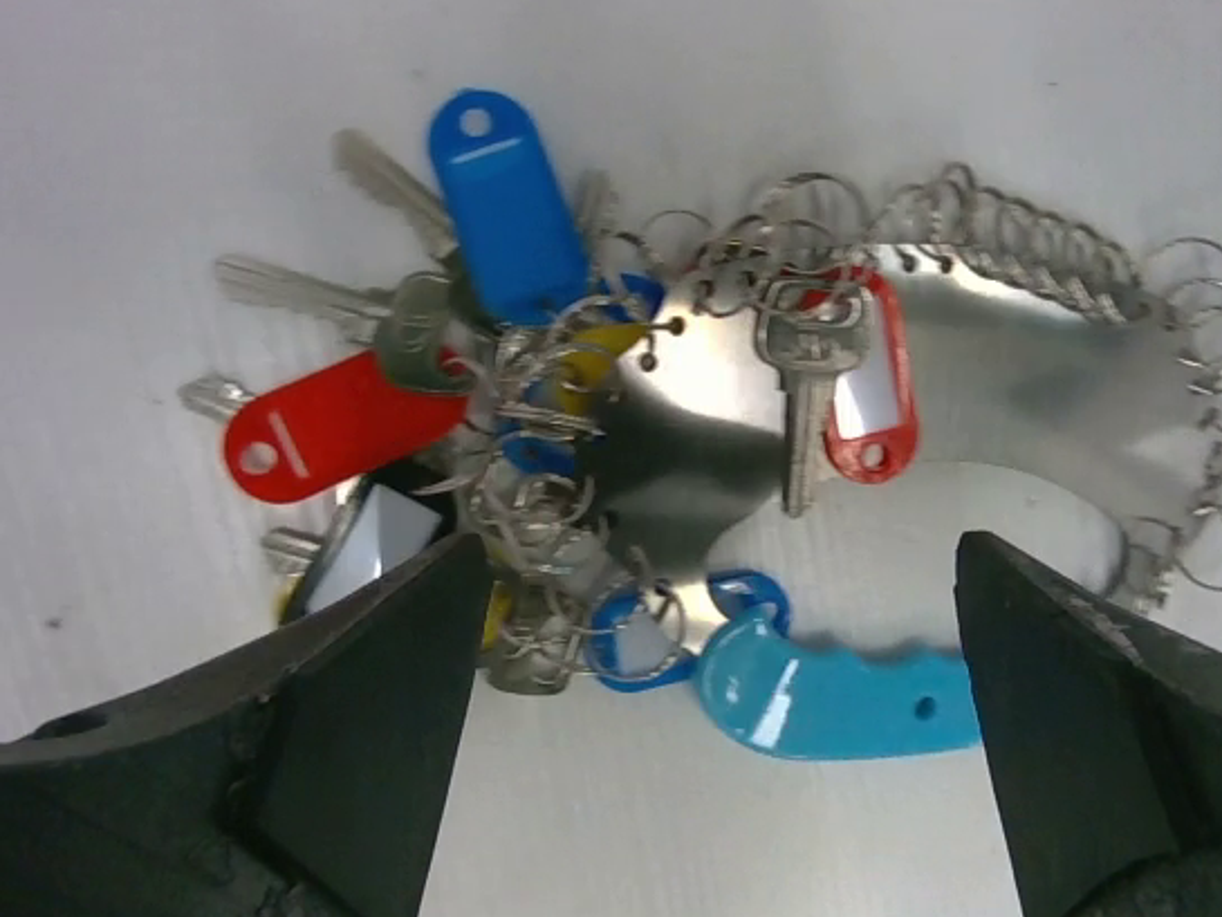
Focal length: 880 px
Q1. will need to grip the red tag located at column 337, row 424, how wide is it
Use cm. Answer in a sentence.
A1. The true width of the red tag located at column 337, row 424 is 2.1 cm.

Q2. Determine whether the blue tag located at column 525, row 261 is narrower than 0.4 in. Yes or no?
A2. No

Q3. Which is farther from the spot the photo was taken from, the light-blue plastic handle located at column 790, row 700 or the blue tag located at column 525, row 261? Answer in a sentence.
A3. Of the light-blue plastic handle located at column 790, row 700 and the blue tag located at column 525, row 261, the one sitting further away is the light-blue plastic handle.

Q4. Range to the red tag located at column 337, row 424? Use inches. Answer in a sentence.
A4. In this image, the depth of the red tag located at column 337, row 424 is roughly 6.7 in.

